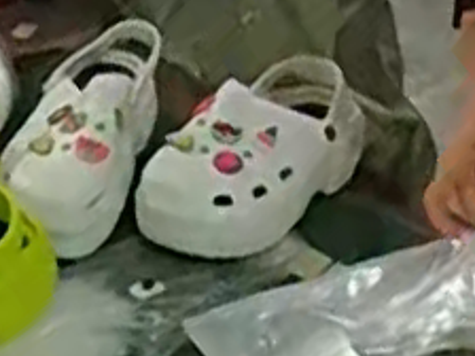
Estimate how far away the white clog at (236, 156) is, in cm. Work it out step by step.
Opposite edges: (148, 240), (343, 73)
Physical size ≈ 22.7 cm
Size in pixels = √((343 - 148)² + (240 - 73)²) = 257 px
Focal length ≈ 1250 px
Distance = focal length × physical size / size in pixels = 1250 × 22.7 / 257 = 110.4 cm
